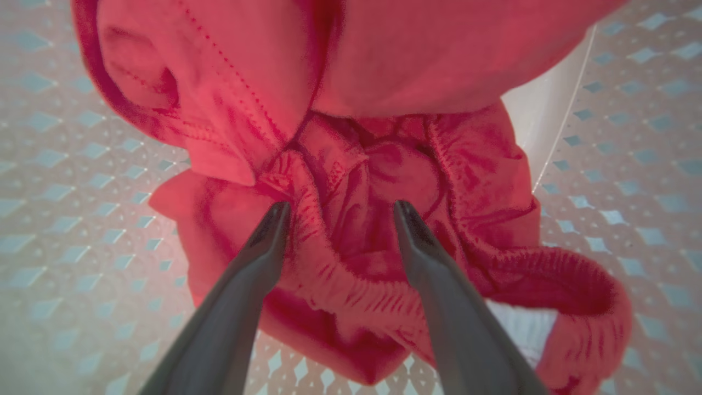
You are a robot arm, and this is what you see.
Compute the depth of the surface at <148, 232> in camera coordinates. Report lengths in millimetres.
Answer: ~129 mm
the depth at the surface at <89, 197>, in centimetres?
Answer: ~11 cm
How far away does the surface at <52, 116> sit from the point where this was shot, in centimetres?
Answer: ~9 cm
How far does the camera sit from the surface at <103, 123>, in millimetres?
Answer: ~109 mm
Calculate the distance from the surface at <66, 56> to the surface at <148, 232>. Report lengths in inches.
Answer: ~3 in
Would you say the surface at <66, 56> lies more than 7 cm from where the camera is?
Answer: Yes
